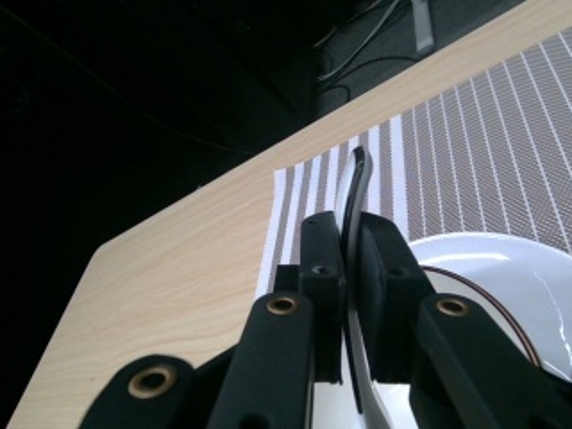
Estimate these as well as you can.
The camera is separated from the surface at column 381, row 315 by 0.07 meters.
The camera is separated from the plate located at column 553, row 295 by 0.18 meters.
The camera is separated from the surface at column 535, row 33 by 0.29 meters.
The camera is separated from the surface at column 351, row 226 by 0.10 meters.
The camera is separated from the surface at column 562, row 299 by 0.17 meters.
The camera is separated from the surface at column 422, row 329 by 0.07 meters.
